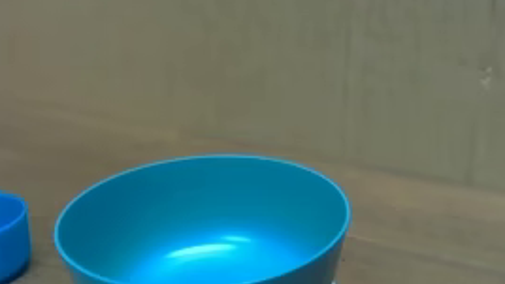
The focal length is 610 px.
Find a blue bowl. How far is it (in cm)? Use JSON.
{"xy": [200, 239], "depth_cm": 43.2}
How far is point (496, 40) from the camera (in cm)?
58.2
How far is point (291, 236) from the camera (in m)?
0.416
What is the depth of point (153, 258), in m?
0.416
